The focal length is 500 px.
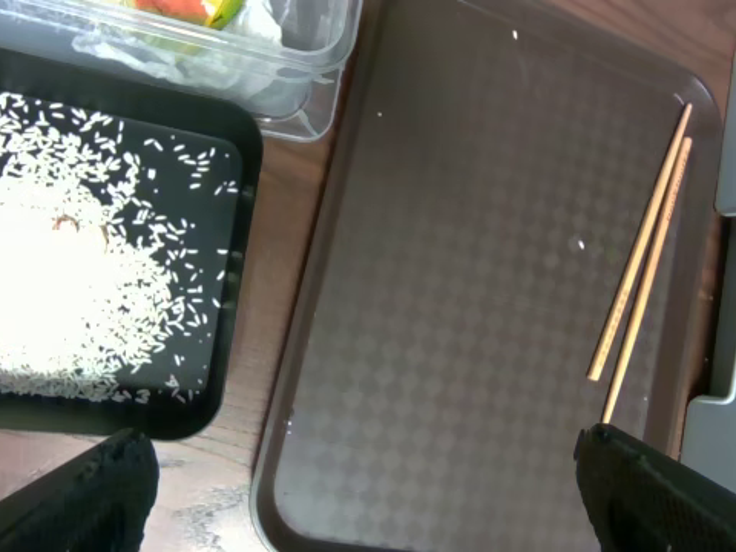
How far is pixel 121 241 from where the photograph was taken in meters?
0.29

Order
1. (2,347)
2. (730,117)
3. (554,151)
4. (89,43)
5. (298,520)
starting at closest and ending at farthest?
(89,43) → (2,347) → (298,520) → (554,151) → (730,117)

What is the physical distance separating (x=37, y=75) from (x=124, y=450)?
10.69 inches

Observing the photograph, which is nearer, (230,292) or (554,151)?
(230,292)

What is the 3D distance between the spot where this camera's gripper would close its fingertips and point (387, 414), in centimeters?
24.5

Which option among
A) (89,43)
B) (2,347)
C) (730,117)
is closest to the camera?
(89,43)

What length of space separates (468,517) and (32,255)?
1.061 ft

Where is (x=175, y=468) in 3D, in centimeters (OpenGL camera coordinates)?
(-11.6, -11.6, -29.8)

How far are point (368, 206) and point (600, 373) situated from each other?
0.22 m

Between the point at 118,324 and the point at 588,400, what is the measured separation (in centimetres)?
32.9

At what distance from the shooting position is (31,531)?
6.4 cm

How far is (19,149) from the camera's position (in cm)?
28.3

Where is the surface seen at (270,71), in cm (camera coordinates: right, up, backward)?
(-5.0, 10.4, -25.2)

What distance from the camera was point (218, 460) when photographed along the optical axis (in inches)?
12.01

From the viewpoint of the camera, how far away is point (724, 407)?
0.37 meters

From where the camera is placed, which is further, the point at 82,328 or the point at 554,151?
the point at 554,151

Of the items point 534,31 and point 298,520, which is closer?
point 298,520

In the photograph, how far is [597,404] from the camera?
375mm

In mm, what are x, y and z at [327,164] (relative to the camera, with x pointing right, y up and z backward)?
(-27, 74, -332)

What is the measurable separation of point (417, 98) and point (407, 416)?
219 millimetres

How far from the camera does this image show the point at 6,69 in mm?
268

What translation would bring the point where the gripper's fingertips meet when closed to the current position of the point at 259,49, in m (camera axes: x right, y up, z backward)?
(-0.048, 0.139, -0.135)

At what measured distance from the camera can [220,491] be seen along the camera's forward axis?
304 millimetres

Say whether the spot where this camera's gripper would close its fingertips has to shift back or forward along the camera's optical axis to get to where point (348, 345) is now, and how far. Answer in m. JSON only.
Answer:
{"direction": "forward", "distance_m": 0.233}

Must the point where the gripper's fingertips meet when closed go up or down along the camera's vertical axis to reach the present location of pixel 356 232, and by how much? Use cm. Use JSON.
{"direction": "up", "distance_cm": 6.3}

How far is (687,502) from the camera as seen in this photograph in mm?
66

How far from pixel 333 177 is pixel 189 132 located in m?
0.09
